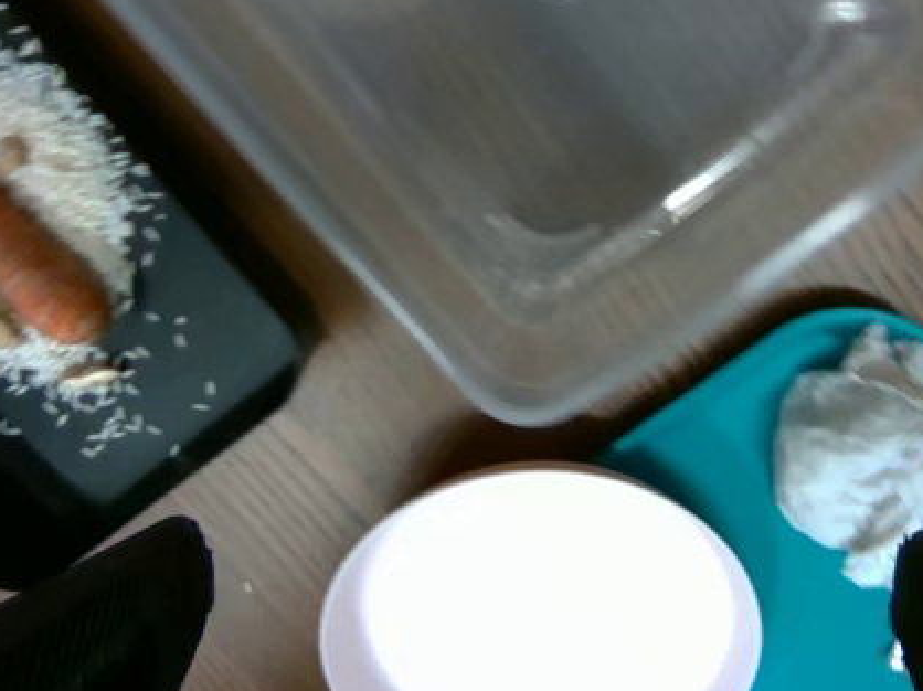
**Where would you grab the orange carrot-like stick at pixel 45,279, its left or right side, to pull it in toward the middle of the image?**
right

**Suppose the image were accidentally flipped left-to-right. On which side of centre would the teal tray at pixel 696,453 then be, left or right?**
left

